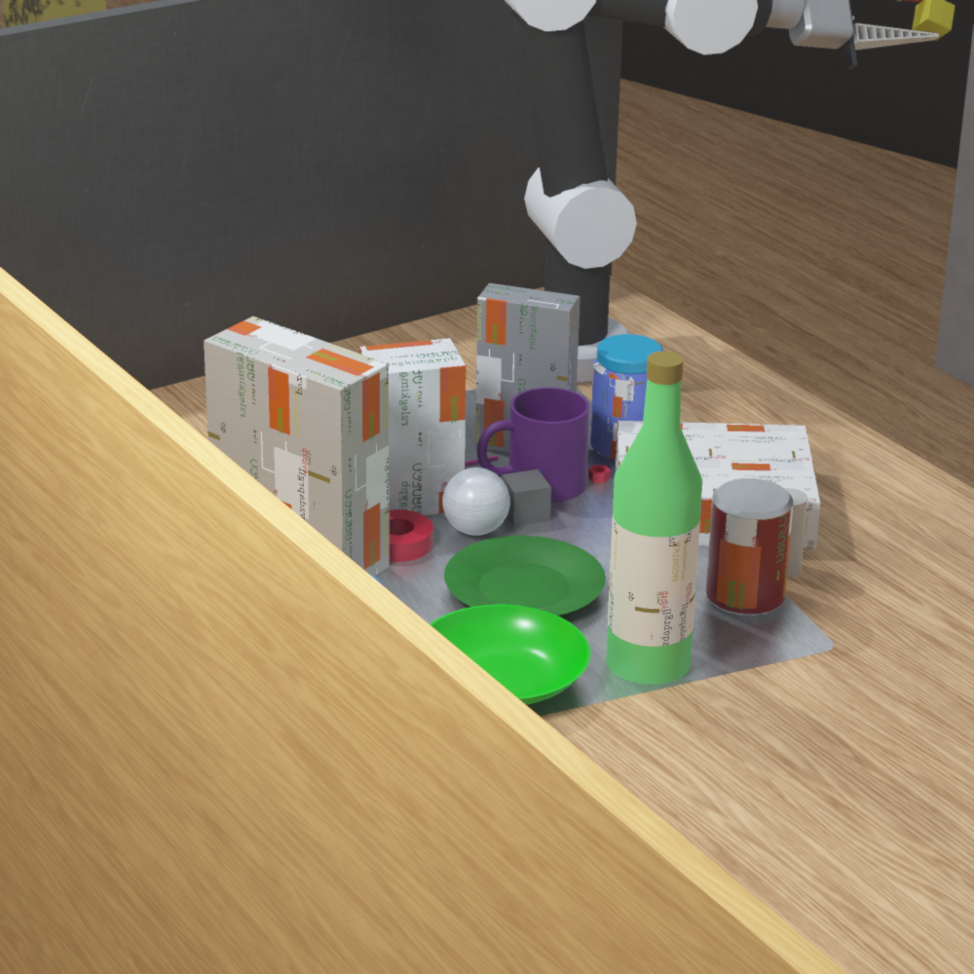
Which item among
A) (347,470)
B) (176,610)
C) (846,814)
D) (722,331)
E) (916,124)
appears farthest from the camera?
(916,124)

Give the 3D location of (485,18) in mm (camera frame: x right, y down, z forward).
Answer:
(-2, -514, 2750)

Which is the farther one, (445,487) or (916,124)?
(916,124)

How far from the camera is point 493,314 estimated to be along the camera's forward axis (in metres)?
2.52

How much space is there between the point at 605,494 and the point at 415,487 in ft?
0.66

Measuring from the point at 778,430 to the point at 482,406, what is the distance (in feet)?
1.00

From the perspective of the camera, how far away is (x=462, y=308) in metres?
2.90

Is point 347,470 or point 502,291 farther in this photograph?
point 502,291

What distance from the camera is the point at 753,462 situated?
247.1cm

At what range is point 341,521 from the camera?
2.30 m

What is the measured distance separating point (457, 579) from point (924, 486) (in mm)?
521

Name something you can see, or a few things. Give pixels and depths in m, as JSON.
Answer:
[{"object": "cube", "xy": [528, 498], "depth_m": 2.445}, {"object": "can", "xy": [749, 546], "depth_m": 2.275}]

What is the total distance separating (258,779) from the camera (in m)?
1.77

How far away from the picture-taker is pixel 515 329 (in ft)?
8.27

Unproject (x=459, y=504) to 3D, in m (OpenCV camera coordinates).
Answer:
(-0.027, 0.016, 2.403)

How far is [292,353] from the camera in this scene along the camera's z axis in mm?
2295

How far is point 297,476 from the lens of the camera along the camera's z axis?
2309 millimetres

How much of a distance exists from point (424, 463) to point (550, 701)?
1.155 ft
